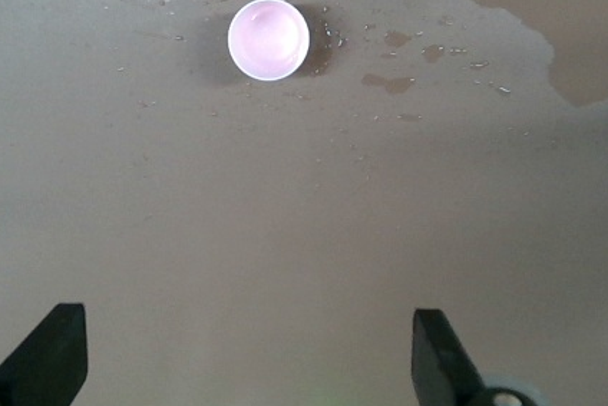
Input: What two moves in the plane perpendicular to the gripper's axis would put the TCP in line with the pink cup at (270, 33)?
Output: left: 0.5 cm and up: 12.1 cm
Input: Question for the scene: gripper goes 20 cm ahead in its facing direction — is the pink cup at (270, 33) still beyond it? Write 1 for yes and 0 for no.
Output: 1
